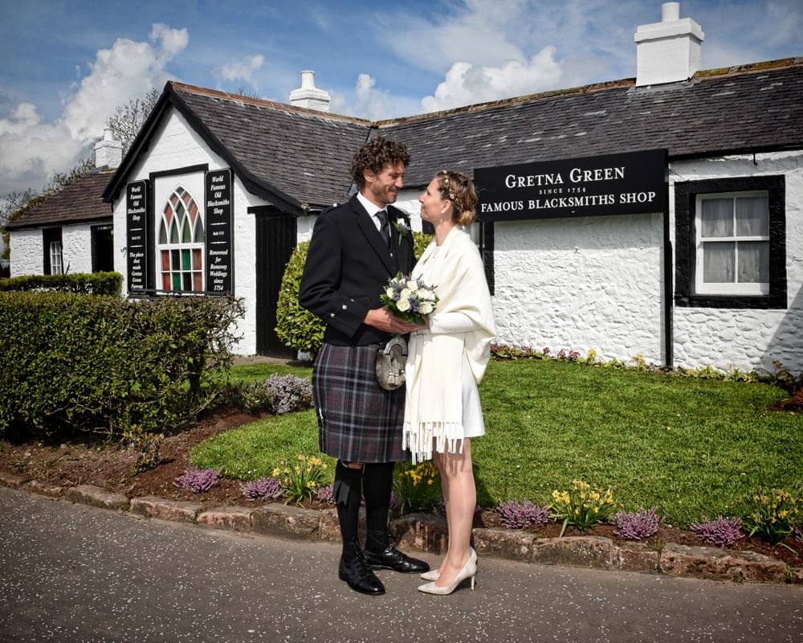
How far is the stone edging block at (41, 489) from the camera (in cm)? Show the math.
Edge pixels: (25, 484), (64, 493)
Physical span ~ 32.1 cm
Span in the image = sqrt((64 - 25)**2 + (493 - 484)**2) = 40 px
Focal length ~ 780 px
Depth = focal length * physical span / span in the image = 780 * 32.1 / 40 = 626.0 cm
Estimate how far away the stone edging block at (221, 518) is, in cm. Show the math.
Edge pixels: (197, 517), (252, 520)
Physical span ~ 37.8 cm
Span in the image = sqrt((252 - 197)**2 + (520 - 517)**2) = 55 px
Depth = focal length * physical span / span in the image = 780 * 37.8 / 55 = 536.1 cm
